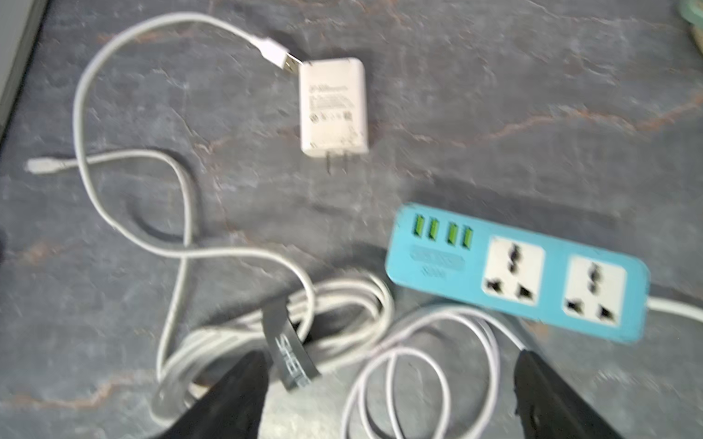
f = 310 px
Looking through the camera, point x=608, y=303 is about 6.9 inches away.
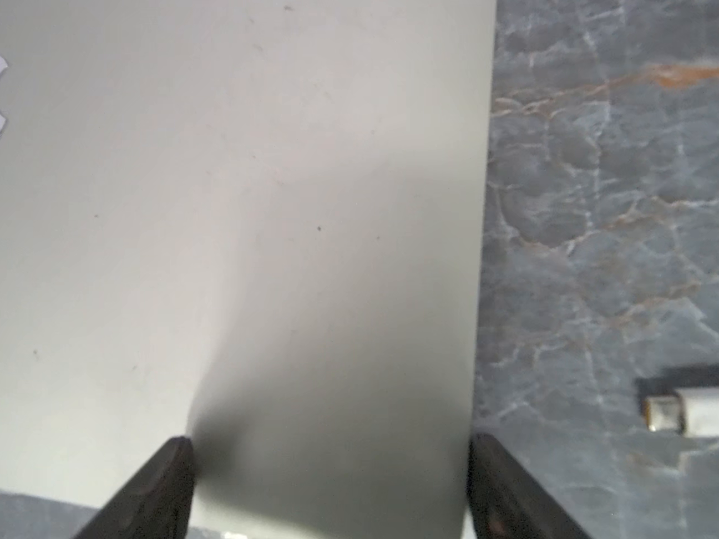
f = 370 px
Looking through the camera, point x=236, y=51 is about 3.8 inches away.
